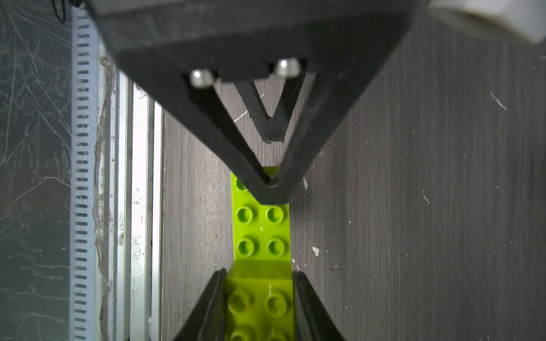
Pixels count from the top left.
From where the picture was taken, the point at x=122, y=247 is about 251 mm away.
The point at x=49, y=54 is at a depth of 262 mm.
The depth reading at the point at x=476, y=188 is 201 mm.
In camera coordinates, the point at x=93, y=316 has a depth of 254 mm.
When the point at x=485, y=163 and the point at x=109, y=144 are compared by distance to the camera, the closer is the point at x=485, y=163.
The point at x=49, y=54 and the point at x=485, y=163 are 550 mm apart.
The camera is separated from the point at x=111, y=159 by 252 mm.
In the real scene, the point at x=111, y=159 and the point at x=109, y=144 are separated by 19 mm, point to point.
